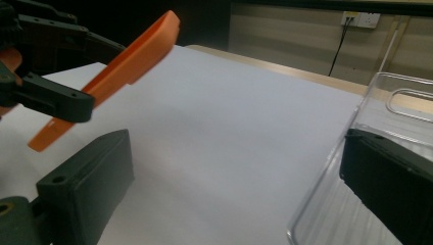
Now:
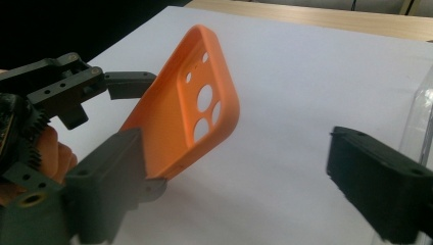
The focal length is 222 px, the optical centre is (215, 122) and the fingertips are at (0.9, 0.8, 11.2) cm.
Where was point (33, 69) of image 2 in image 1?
[36, 4]
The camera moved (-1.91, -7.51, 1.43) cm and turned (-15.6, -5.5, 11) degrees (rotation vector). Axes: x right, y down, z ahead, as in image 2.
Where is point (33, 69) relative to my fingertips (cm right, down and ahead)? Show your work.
Same point in image 1: (36, 4)
Lens distortion: small
Corrected for the turn = (36, 4) rotated by (15.6, 5.5, -11) degrees = (15, -32)
Shift in y = -32 - 69 = -101 px
Pixels from centre = -32 - 122 = -154 px
Depth = (focal length · move down - pixels from centre · move ahead) / shift = (222 · (-7.51) - (-154) · 1.43) / (-101) = (-1667.22 - (-220.22)) / (-101) = -1447 / (-101) = 14.3 cm
Right of the camera ≈ -11.9 cm
Down from the camera ≈ -3.5 cm
Offset = (right, down, depth) - fingertips = (-11.9, -3.5, 14.3) - (0.9, 0.8, 11.2) = (-12.8, -4.3, 3.1) cm
Is that point where the fingertips would close? no
